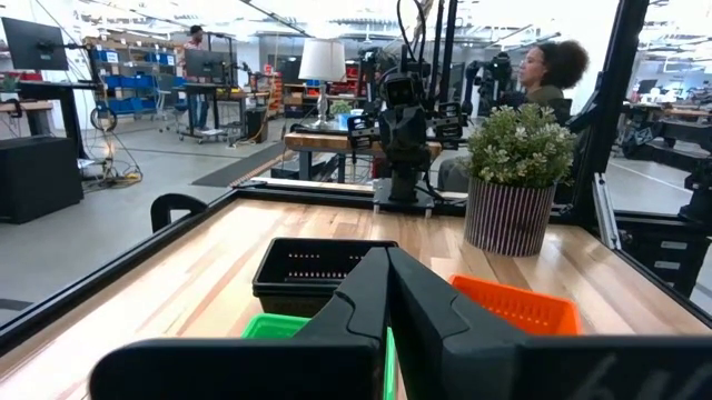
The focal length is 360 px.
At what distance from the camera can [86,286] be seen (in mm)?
418

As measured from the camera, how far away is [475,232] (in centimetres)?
60.9

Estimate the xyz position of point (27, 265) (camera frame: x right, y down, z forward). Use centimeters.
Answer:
(-193.2, 36.1, 207.9)

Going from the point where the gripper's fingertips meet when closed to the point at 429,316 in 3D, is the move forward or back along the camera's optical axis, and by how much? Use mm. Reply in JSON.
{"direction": "back", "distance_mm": 43}

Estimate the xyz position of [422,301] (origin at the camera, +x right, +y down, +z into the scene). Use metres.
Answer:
(0.013, 0.020, 0.071)

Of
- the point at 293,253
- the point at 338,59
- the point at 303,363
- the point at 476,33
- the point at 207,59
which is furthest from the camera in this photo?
the point at 207,59

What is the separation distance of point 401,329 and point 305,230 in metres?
0.567

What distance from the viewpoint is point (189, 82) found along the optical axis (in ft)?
15.804

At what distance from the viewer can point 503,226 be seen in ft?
1.871

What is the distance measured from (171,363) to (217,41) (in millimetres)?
5603

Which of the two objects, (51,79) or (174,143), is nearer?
(51,79)

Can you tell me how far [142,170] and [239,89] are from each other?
1.690 m

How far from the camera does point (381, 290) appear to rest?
0.075 meters

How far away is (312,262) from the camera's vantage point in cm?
45.0

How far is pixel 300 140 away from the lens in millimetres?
1808

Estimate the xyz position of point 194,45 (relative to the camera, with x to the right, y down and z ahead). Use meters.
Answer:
(-2.175, -2.096, 4.731)

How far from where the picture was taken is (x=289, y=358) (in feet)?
0.112

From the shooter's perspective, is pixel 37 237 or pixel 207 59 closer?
pixel 37 237

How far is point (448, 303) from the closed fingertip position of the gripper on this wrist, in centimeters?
4.1

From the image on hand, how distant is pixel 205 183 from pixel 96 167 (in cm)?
113.2

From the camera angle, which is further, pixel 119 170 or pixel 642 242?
pixel 119 170

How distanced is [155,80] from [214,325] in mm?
5611

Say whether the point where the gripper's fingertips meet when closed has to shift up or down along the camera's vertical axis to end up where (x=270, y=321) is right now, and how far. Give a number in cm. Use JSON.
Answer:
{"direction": "down", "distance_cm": 8.1}

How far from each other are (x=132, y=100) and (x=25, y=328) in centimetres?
542.7

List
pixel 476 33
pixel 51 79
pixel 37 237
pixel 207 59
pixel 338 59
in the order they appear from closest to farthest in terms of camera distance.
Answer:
pixel 338 59
pixel 37 237
pixel 51 79
pixel 476 33
pixel 207 59

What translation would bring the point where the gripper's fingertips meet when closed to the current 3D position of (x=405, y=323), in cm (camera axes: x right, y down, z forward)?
(0.1, 0.9, -2.7)

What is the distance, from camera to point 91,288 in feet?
1.388
